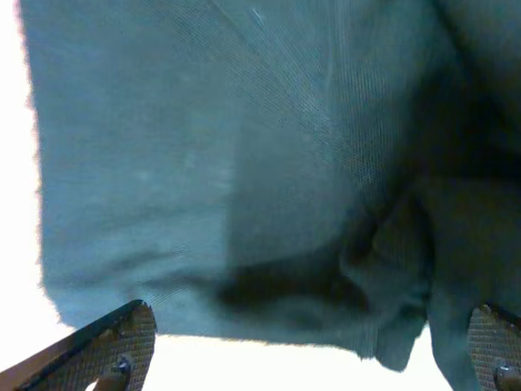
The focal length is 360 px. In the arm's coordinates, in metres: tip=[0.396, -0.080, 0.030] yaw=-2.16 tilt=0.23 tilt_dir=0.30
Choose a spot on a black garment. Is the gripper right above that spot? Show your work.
Black garment: at (350, 162)
Where the gripper would land: (330, 255)
Offset right in the image: about 0.006 m
Offset up in the image: about 0.034 m
Image right, in the arm's axes = (cos(yaw), sin(yaw)) = (cos(-2.16), sin(-2.16)) = (-0.556, -0.831)
Image up, in the arm's axes = (-sin(yaw), cos(yaw)) = (0.831, -0.556)
Move = offset right * image right + offset up * image up = 0.006 * (-0.556, -0.831) + 0.034 * (0.831, -0.556) = (0.025, -0.024) m
New position = tip + move = (0.396, -0.080) + (0.025, -0.024) = (0.421, -0.104) m
Length of the move = sqrt(0.025^2 + (-0.024)^2) = 0.035 m
Lined up (within 0.02 m)? 0.035 >= 0.02, so no
